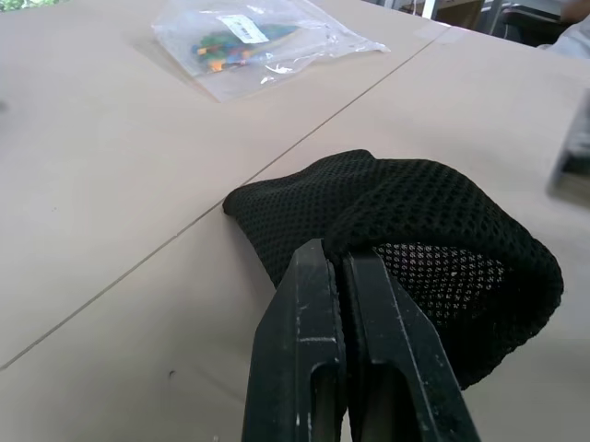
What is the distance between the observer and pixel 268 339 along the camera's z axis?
0.199 feet

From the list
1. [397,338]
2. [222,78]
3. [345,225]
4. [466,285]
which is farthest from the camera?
[222,78]

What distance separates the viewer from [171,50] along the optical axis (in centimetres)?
34.1

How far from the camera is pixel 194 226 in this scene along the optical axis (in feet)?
0.660

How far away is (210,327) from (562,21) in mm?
1167

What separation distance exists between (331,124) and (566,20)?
38.56 inches

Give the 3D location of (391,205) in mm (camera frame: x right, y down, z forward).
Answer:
(23, -4, 87)

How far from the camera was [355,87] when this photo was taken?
1.139 ft

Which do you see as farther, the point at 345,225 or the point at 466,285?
the point at 466,285

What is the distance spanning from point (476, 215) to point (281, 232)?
0.241ft

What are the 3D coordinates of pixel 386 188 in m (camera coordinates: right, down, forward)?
(0.024, -0.009, 0.096)

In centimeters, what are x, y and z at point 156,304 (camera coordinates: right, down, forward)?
(-6.3, 3.7, 16.4)

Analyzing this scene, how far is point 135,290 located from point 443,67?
398 millimetres

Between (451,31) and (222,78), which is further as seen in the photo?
(451,31)

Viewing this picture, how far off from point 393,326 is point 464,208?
0.149 ft

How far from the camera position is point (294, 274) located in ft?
0.235

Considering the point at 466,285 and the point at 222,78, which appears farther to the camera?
the point at 222,78

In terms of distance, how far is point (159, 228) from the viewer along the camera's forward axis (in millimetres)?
197

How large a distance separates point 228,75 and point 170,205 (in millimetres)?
174

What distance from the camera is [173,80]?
12.61 inches

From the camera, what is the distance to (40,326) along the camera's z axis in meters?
0.151

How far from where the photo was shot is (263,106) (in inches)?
11.96

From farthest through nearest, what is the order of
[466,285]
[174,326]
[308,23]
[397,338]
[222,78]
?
[308,23] → [222,78] → [174,326] → [466,285] → [397,338]
